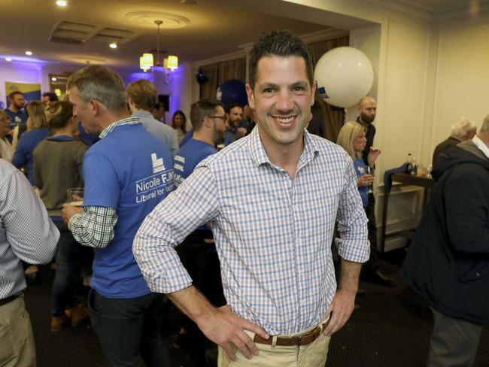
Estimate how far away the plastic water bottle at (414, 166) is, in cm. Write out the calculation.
Endpoints: (414, 157), (413, 175)
Physical span ~ 20.0 cm
Apparent span = sqrt((414 - 413)**2 + (175 - 157)**2) = 18 px
Focal length ~ 390 px
Distance = focal length * physical span / apparent span = 390 * 20.0 / 18 = 433.3 cm
